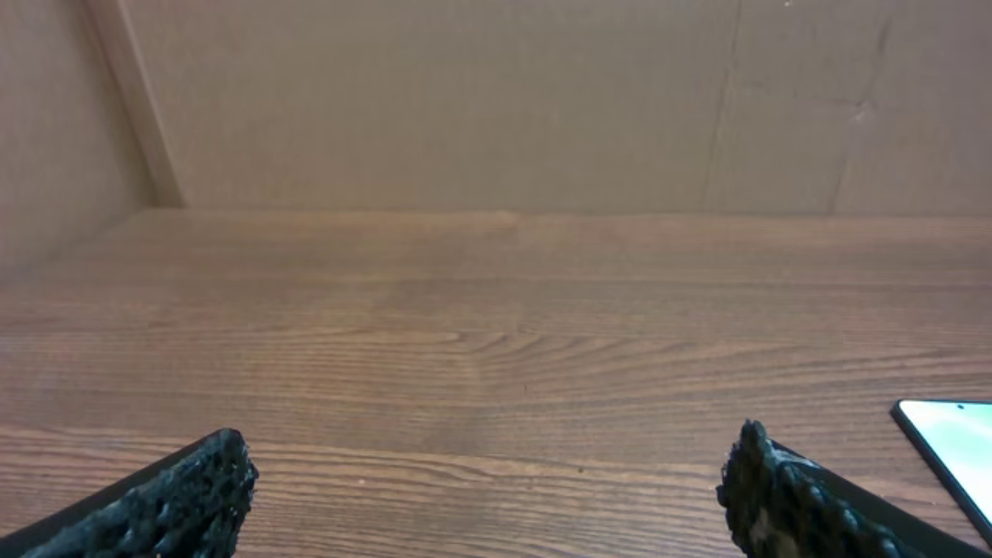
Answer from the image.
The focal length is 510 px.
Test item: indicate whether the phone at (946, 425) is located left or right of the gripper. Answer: right
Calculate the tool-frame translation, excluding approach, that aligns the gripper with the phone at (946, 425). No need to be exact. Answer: 273 millimetres to the right, then 140 millimetres down
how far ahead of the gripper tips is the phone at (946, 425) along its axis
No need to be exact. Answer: 163 millimetres
